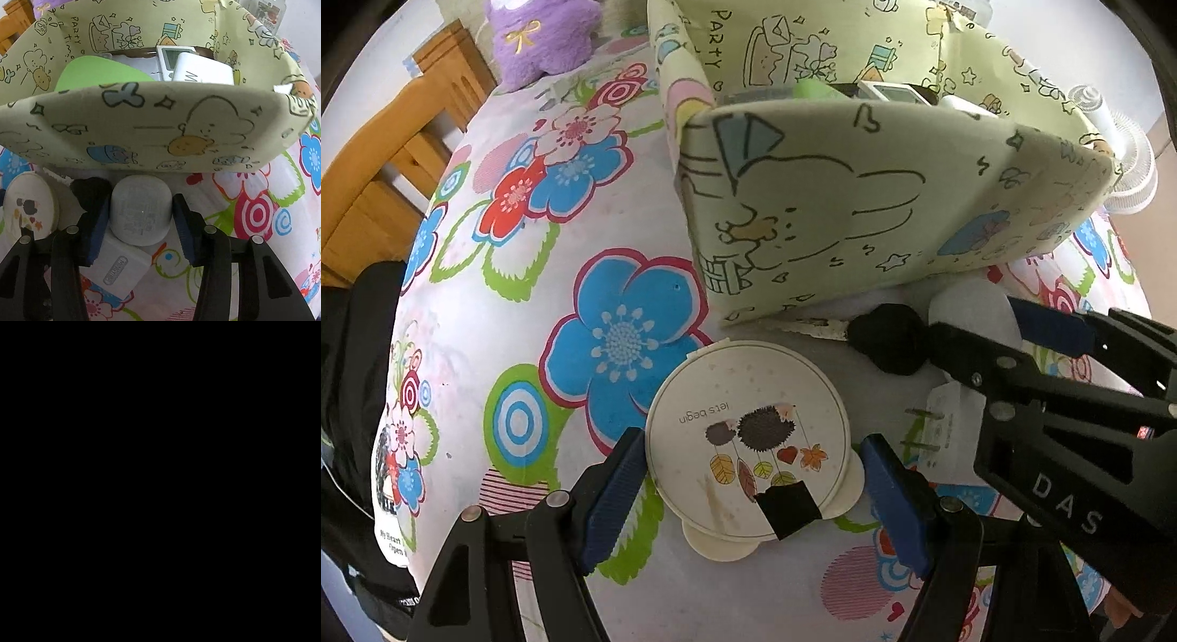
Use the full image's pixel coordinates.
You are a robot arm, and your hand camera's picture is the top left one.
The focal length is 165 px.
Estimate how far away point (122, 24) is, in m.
0.13
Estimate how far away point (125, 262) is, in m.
0.10
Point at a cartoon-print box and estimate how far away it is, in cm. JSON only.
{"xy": [142, 129], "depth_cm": 5.8}
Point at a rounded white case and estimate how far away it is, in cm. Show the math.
Location: (141, 211)
Edges: (110, 208), (171, 212)
Size in pixels = sqrt((171 - 110)^2 + (212 - 208)^2) = 61 px
Real size: about 4.2 cm
Depth = focal length * real size / size in pixels = 165 * 4.2 / 61 = 11.4 cm
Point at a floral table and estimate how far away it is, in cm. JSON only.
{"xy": [262, 214], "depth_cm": 11.2}
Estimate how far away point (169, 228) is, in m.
0.11
